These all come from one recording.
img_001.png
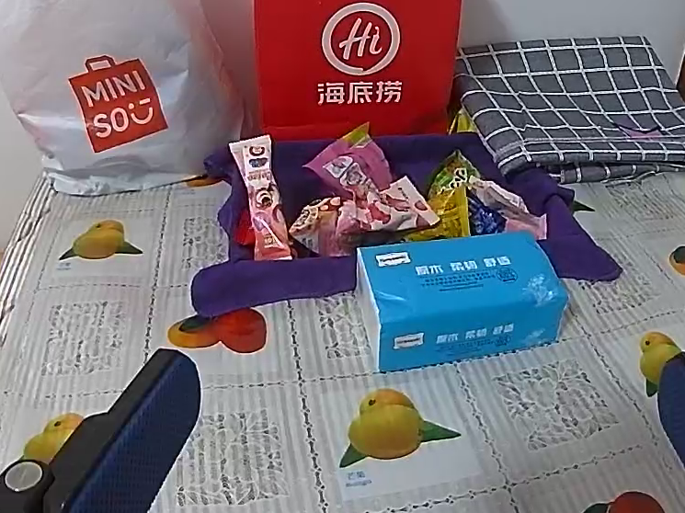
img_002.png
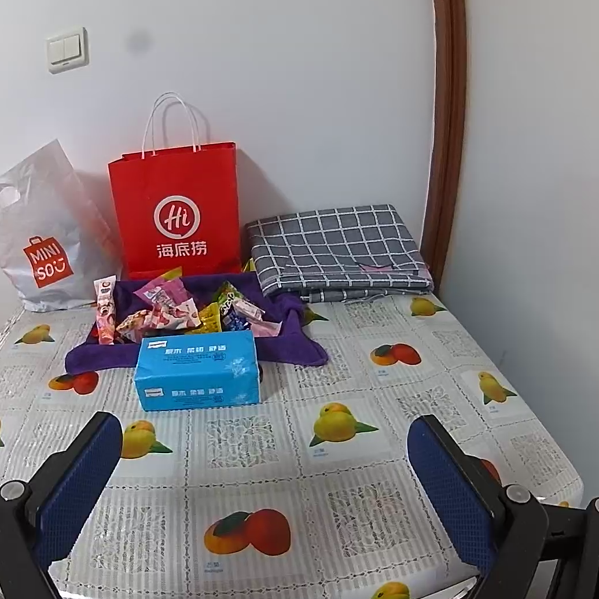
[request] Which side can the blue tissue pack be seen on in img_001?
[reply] right
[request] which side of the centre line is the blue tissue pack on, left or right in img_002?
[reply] left
